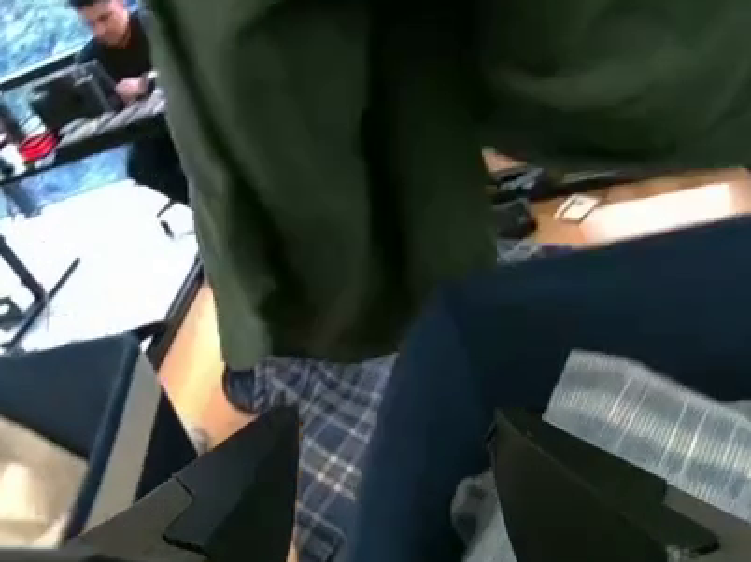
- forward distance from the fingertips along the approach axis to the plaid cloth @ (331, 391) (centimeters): 39.9
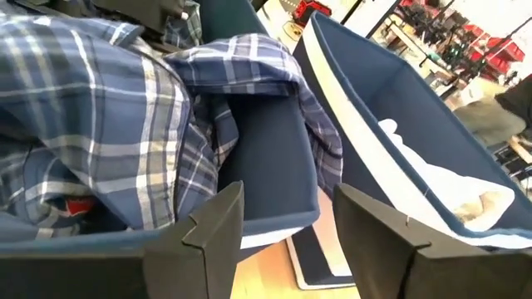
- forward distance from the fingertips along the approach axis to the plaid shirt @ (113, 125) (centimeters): 3.1
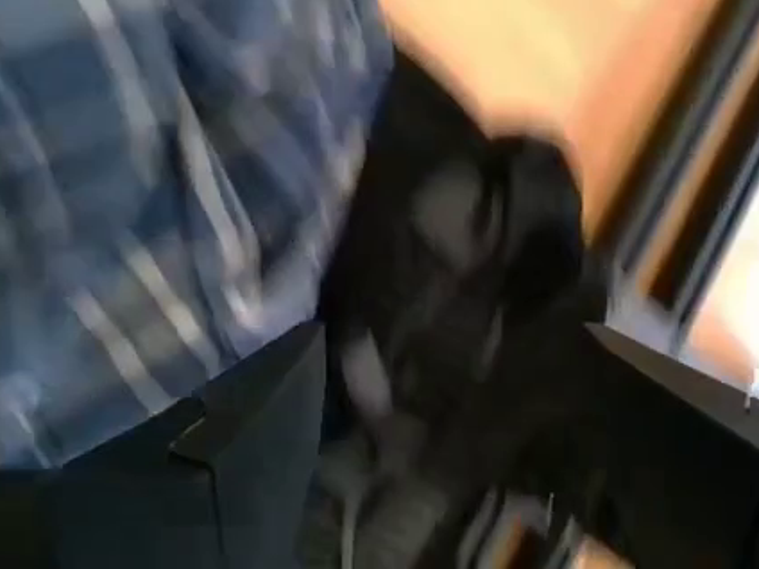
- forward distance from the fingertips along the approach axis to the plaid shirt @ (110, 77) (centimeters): 3.9
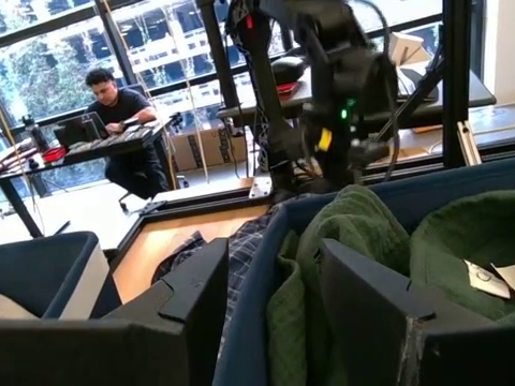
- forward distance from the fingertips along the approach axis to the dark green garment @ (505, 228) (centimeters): 10.4
